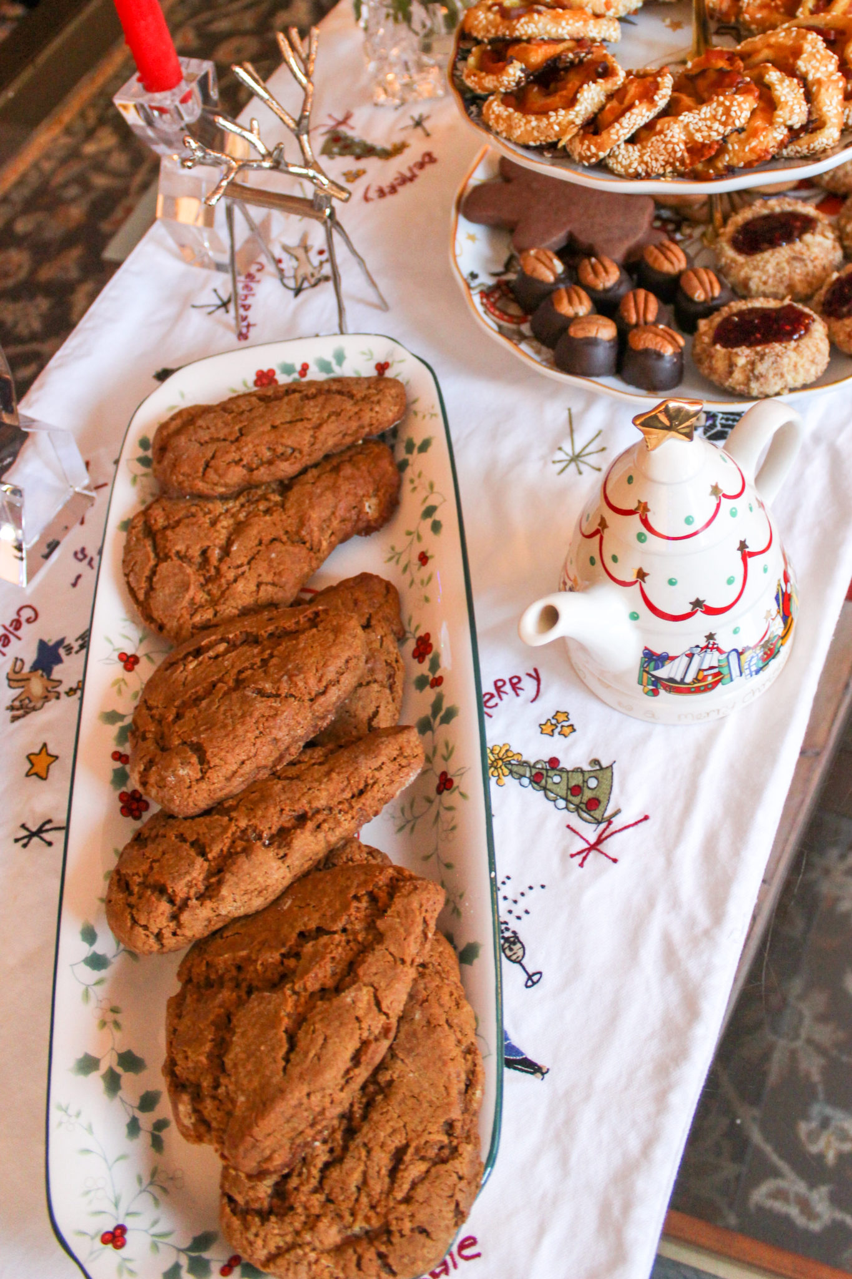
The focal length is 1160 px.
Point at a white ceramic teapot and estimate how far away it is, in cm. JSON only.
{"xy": [680, 571], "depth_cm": 36.8}
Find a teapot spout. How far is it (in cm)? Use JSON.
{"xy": [585, 626], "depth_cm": 37.7}
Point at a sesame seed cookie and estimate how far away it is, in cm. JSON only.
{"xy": [555, 101], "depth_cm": 45.8}
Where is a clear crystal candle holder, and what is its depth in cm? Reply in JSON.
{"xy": [169, 145], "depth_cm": 56.4}
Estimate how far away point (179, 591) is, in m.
0.450
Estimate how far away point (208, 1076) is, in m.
0.356
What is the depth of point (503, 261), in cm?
53.9
